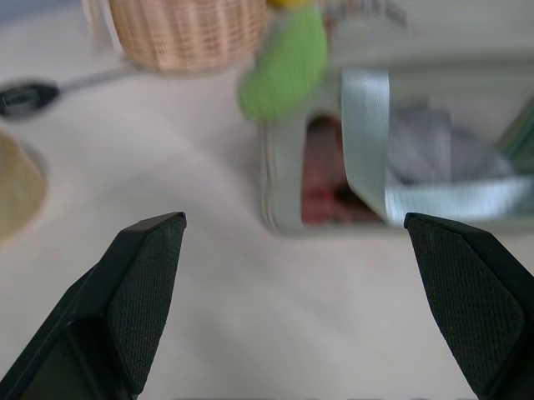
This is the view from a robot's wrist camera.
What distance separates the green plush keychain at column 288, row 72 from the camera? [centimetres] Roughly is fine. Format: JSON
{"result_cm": 15}
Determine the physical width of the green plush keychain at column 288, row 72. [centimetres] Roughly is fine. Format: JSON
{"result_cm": 3}
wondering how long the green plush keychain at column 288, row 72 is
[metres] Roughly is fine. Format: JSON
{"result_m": 0.06}
